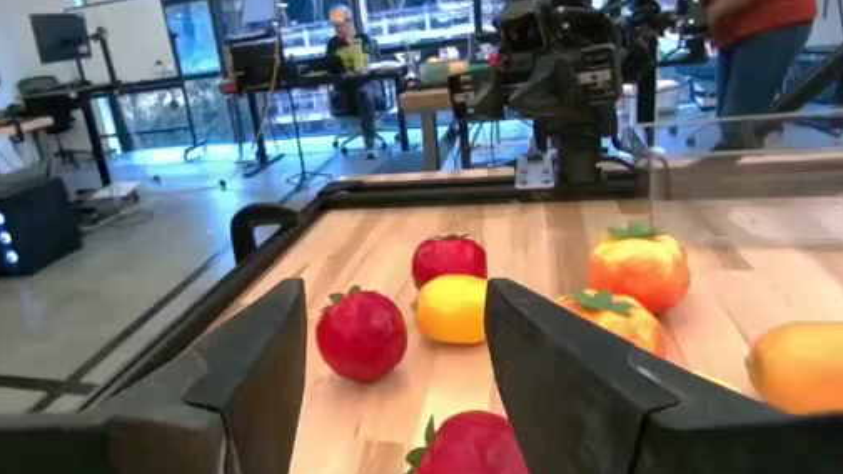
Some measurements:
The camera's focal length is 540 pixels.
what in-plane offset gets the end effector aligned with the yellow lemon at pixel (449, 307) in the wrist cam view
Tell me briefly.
It needs 7 cm to the right and 16 cm down.

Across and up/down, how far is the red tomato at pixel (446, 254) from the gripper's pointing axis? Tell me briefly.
Move 8 cm to the right and 15 cm down.

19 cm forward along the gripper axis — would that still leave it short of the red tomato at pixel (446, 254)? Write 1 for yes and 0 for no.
1

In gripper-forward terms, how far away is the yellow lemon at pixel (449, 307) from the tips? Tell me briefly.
I'd say 28 cm.

